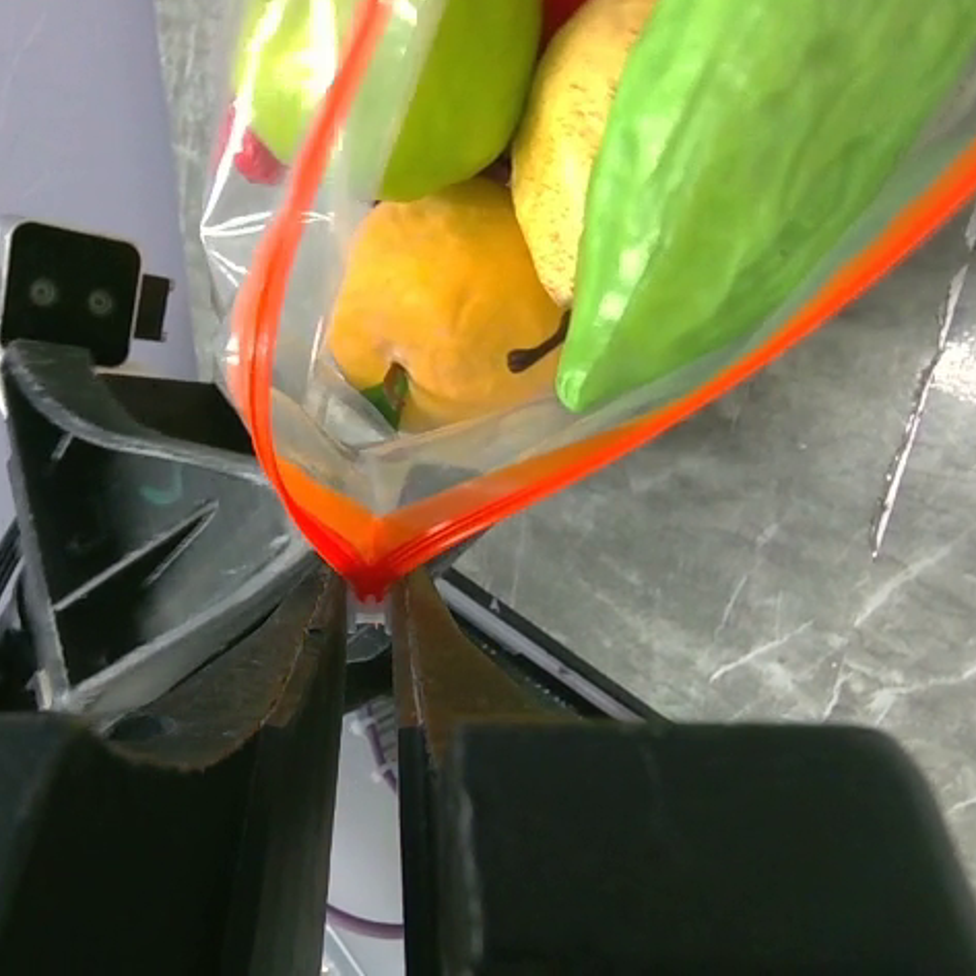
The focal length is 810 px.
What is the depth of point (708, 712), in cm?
30.5
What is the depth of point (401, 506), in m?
0.156
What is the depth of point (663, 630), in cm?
31.2
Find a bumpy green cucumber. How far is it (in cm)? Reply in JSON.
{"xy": [770, 104], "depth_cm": 12.4}
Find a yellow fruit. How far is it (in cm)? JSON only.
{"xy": [578, 73], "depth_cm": 16.9}
